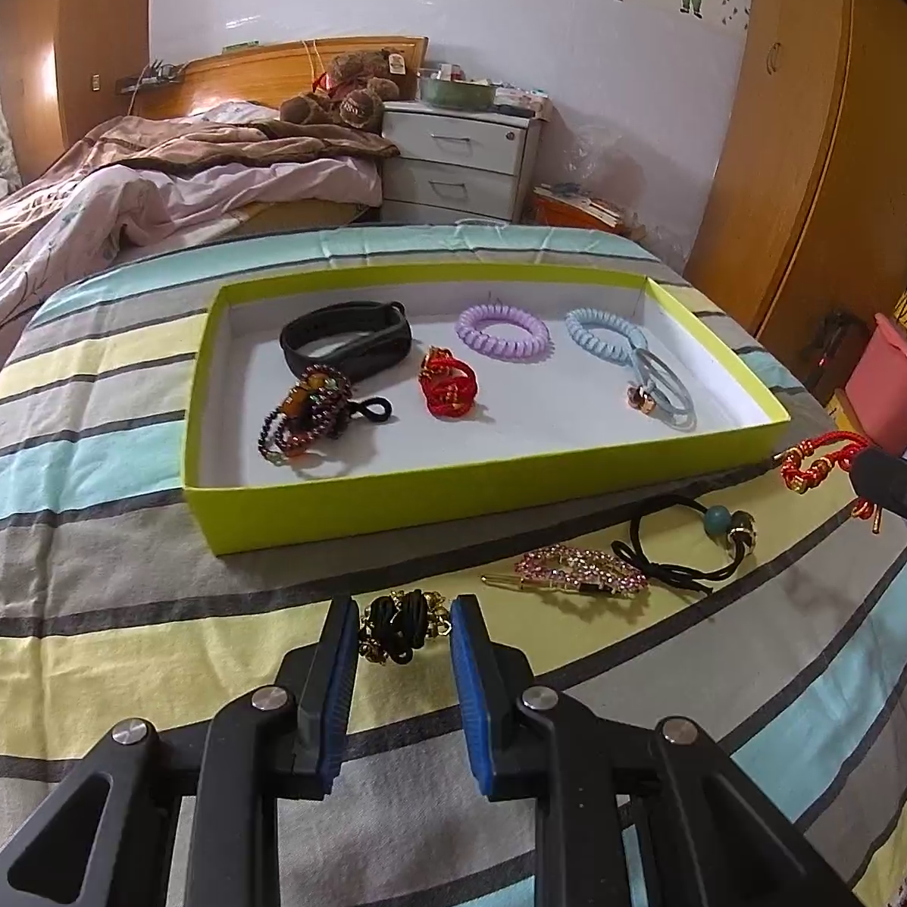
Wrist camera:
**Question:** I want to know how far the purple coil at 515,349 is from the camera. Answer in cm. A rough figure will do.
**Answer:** Its depth is about 23 centimeters.

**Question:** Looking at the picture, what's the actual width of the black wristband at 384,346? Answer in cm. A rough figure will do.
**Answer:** 6 centimeters wide.

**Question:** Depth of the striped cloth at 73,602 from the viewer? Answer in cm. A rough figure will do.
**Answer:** The depth is 13 centimeters.

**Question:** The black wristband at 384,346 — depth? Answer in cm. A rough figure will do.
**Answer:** The depth is 21 centimeters.

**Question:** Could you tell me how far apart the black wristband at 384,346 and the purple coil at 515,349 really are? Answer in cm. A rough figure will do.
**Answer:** Straight line: 7 centimeters.

